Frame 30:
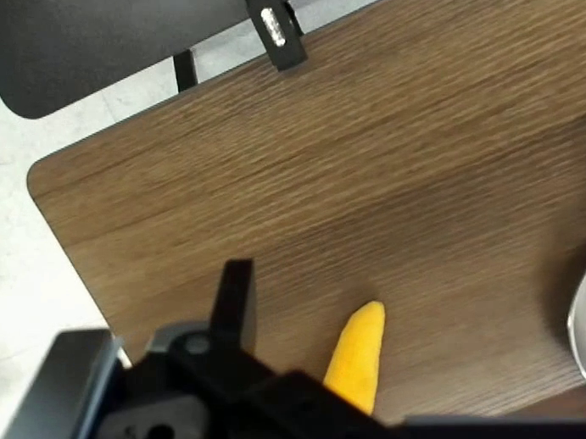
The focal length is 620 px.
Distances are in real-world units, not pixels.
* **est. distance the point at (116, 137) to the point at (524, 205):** 10 in
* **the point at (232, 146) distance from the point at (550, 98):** 7 in
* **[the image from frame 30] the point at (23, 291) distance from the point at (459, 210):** 39 in
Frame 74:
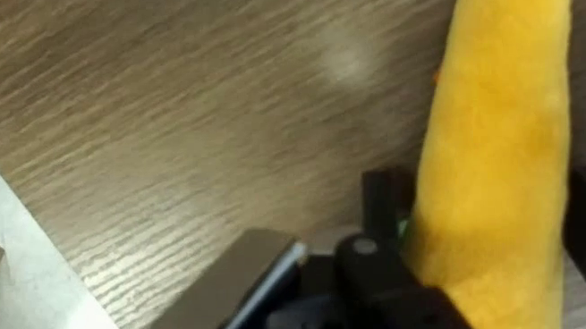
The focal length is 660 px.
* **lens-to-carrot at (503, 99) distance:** 6 in
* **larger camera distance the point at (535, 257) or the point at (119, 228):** The point at (119, 228)
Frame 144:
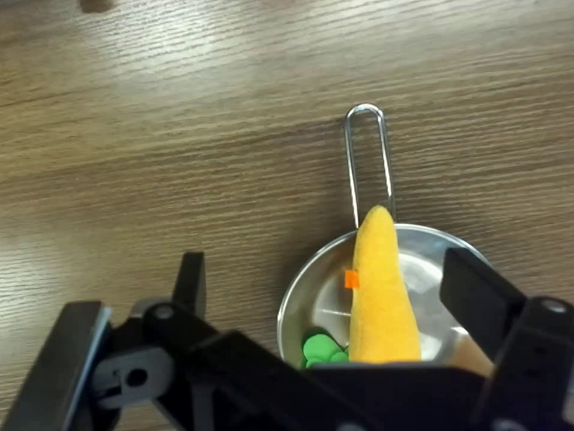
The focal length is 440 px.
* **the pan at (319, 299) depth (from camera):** 12 in
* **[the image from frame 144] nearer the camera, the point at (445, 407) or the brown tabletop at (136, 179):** The point at (445, 407)
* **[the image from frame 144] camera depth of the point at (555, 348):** 4 in
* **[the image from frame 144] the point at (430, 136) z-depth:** 11 in
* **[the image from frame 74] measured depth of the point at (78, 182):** 8 in
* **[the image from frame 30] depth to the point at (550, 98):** 14 in
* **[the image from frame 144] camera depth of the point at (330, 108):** 11 in
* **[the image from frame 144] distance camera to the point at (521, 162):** 11 in
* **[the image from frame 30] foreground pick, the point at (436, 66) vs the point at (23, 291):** The point at (436, 66)
